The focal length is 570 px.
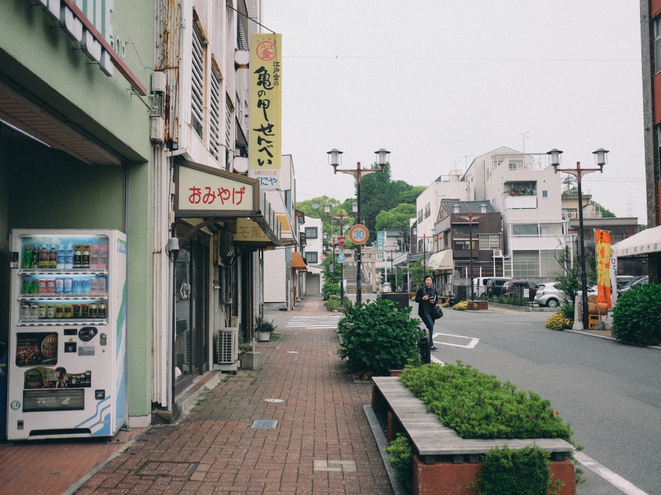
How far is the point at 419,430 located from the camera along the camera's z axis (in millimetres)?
4582

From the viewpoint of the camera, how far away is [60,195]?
21.5 feet

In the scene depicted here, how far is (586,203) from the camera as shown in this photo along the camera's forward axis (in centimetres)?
6271

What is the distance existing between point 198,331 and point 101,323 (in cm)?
379

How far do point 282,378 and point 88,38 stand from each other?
7.40 m

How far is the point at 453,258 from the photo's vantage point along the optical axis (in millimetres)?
56333

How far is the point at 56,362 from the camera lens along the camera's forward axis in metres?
6.02

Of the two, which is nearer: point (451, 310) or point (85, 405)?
point (85, 405)

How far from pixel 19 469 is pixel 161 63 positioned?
4.77m

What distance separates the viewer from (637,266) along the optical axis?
5292 centimetres

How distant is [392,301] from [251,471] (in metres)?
5.66

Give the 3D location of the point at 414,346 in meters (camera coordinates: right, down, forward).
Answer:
(1.43, 1.67, 9.66)

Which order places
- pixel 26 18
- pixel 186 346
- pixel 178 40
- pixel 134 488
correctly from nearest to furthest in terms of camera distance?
pixel 26 18, pixel 134 488, pixel 178 40, pixel 186 346

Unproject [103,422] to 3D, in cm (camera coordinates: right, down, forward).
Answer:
(-239, 185, 606)

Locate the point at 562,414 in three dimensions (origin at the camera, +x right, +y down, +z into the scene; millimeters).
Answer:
(3070, 2220, 7528)

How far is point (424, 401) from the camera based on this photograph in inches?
225

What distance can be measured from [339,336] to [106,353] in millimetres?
12076

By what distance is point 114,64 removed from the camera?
16.9ft

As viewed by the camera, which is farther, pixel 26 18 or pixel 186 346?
pixel 186 346

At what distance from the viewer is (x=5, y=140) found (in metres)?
6.46

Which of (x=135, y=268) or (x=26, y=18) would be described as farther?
(x=135, y=268)

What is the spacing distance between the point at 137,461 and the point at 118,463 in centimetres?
18

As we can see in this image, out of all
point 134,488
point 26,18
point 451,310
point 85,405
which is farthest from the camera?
point 451,310
